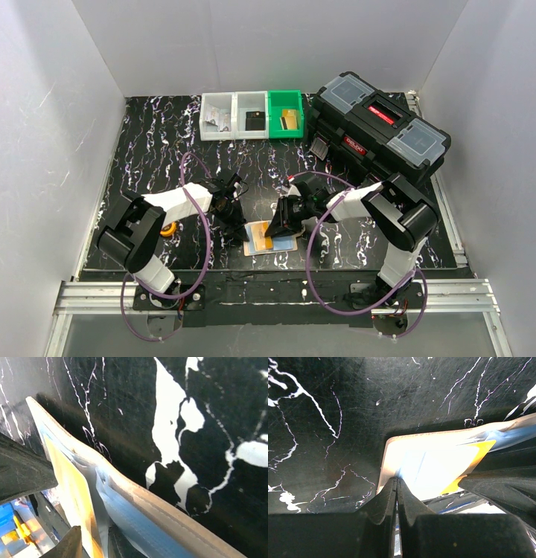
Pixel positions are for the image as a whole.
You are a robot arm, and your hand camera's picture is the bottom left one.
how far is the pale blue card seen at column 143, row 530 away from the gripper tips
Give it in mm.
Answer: 51mm.
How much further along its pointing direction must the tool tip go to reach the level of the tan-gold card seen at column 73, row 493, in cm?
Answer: 1.6cm.
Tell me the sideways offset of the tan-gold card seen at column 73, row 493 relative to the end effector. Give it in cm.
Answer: 1.1cm to the left.
